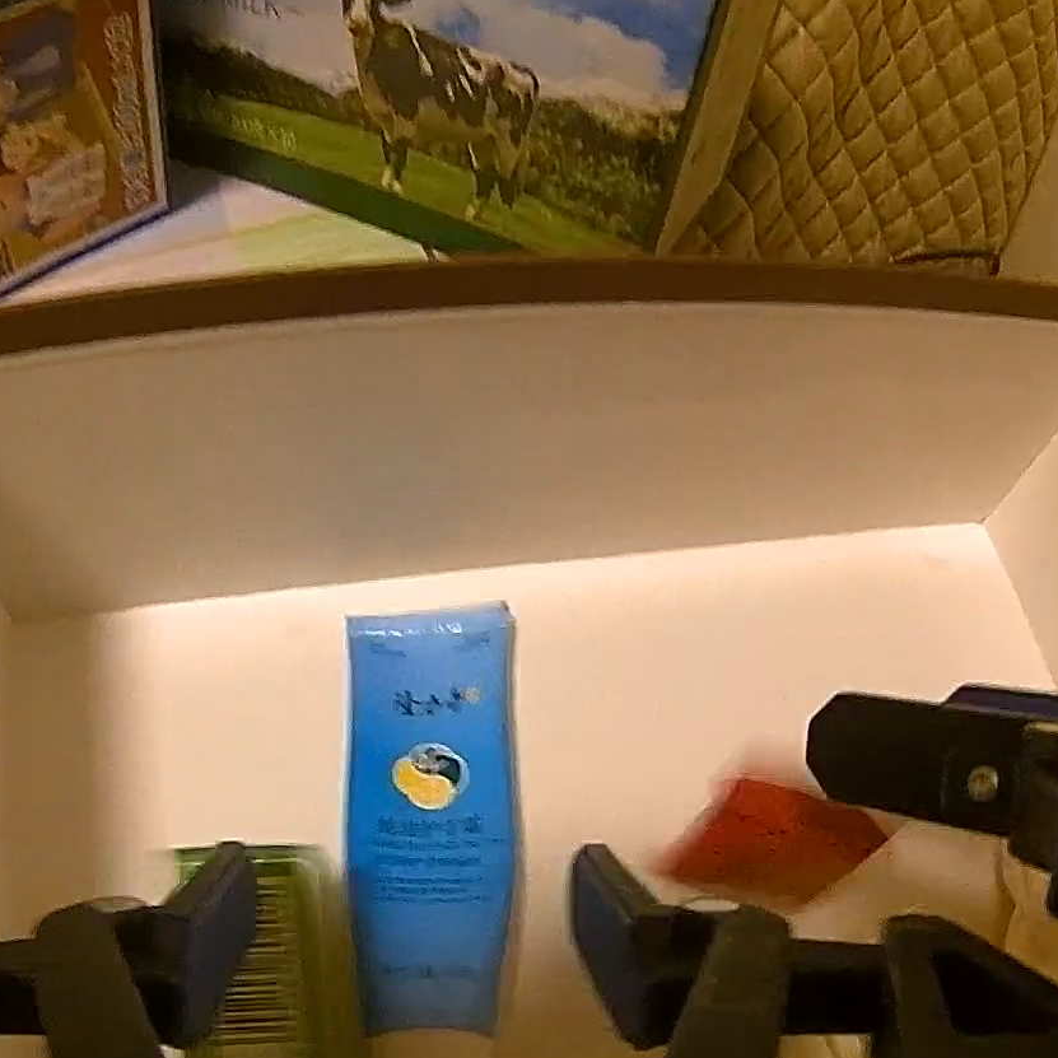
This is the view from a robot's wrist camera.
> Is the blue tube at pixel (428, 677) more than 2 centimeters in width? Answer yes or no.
Yes.
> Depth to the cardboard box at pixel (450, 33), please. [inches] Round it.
Depth: 11 inches.
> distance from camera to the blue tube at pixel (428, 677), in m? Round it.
Depth: 0.26 meters.
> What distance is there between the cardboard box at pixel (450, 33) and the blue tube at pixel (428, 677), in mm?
They're about 217 millimeters apart.
